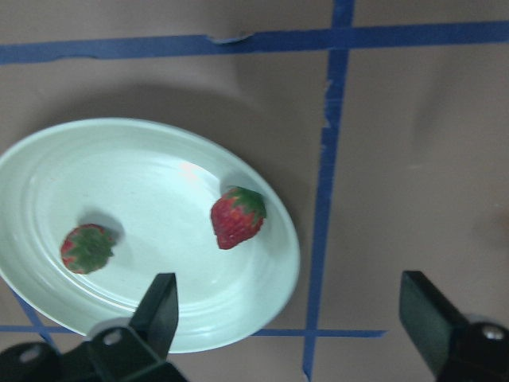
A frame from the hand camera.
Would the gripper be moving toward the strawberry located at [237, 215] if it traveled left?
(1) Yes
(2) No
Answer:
1
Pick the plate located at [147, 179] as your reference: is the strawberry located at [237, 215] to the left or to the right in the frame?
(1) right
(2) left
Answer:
1
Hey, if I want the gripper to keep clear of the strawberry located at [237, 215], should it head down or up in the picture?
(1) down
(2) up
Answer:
1
